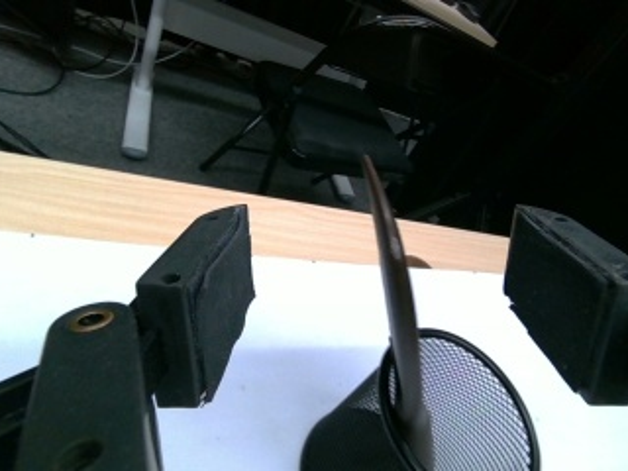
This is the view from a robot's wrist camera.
Q1. What depth would a depth sensor at the camera report for pixel (87, 301)?
A. 26.9 centimeters B. 43.5 centimeters
A1. A. 26.9 centimeters

Q2. I'd like the distance from the camera to the comb seen at (393, 285).
A. 11.6 centimeters B. 39.5 centimeters C. 21.4 centimeters
A2. A. 11.6 centimeters

Q3. How far away from the viewer does pixel (340, 246) sit?
A. 43.7 centimeters B. 29.5 centimeters
A3. A. 43.7 centimeters

Q4. Estimate depth: pixel (318, 442).
A. 23.8 centimeters B. 5.4 centimeters C. 8.9 centimeters D. 14.5 centimeters
A4. A. 23.8 centimeters

Q5. Tell me the distance between pixel (340, 246) and the comb seen at (393, 285).
A. 32.1 centimeters B. 104.6 centimeters C. 189.0 centimeters D. 57.9 centimeters
A5. A. 32.1 centimeters

Q6. Which of pixel (619, 24) or pixel (470, 150) is the shorter distance from the camera?
A. pixel (619, 24) B. pixel (470, 150)
A6. A. pixel (619, 24)

